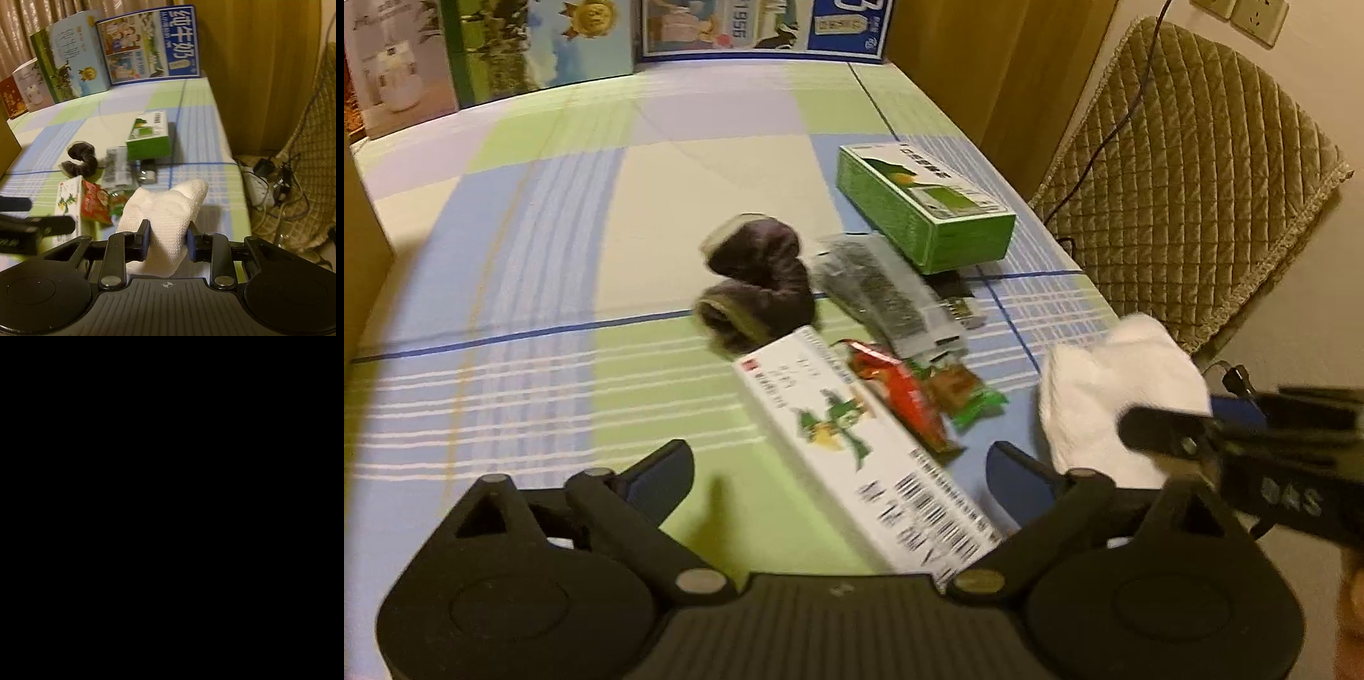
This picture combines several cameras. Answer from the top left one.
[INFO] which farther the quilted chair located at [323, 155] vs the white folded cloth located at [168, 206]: the quilted chair
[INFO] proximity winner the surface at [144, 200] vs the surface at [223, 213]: the surface at [144, 200]
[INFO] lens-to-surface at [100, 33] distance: 17 inches
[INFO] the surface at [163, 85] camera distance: 20 inches
